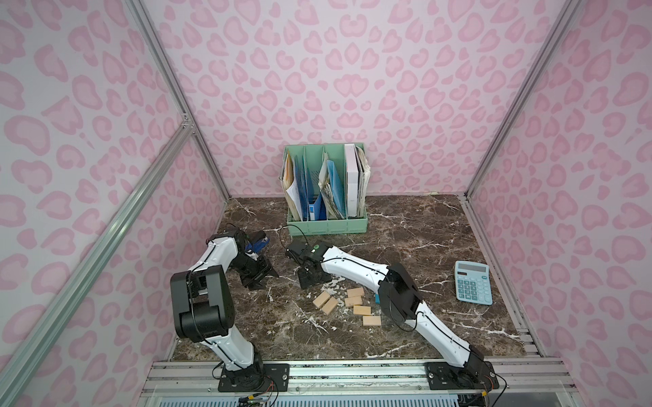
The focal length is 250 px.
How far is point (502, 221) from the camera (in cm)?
105.6
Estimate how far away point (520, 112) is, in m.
0.923
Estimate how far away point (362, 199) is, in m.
1.054
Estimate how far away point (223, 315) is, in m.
0.478
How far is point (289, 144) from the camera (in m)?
1.061
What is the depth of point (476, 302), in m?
0.891
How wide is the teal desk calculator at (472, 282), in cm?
12.8
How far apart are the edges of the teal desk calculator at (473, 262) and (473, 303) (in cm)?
15.1
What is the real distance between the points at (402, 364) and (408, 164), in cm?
79.6
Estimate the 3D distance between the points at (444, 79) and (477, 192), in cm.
58.5
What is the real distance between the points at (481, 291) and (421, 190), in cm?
54.5
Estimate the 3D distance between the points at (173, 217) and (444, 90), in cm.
106.0
